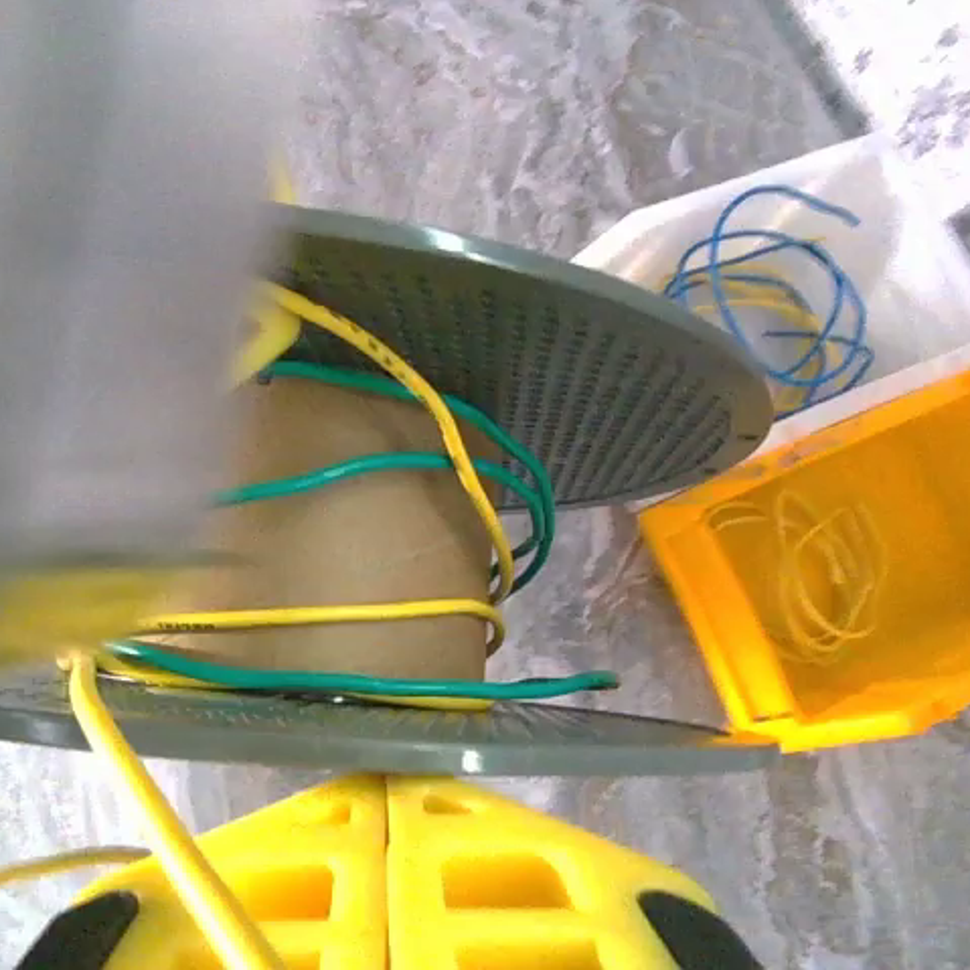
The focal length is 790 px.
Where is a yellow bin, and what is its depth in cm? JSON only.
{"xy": [843, 574], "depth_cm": 38.8}
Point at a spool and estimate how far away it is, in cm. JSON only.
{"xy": [393, 535], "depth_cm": 14.2}
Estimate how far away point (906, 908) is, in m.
0.366
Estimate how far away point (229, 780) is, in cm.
35.9
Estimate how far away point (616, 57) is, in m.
0.471
